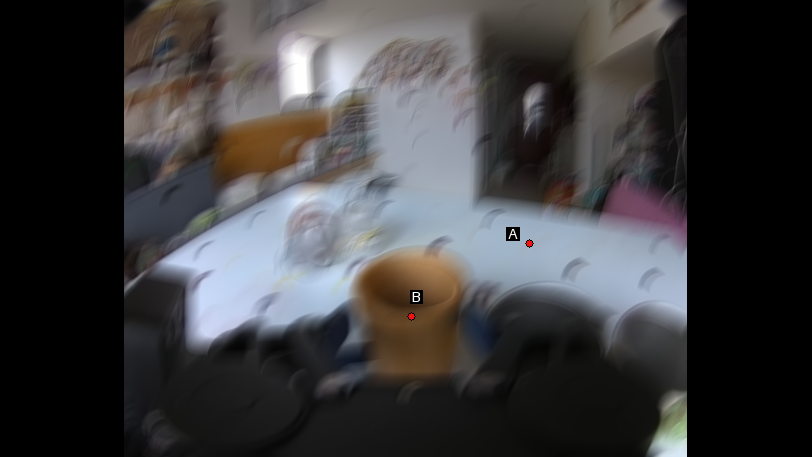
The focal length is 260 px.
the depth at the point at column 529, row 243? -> 43 cm
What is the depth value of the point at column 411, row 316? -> 13 cm
